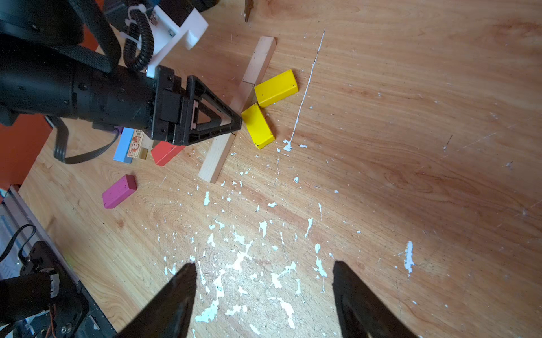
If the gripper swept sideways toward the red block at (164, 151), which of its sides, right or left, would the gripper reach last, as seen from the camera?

left

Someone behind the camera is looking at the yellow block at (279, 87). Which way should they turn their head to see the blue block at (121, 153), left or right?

left

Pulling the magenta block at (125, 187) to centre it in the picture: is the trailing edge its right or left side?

left

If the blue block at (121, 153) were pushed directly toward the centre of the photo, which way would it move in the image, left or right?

right

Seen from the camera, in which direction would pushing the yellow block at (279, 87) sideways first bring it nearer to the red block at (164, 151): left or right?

left

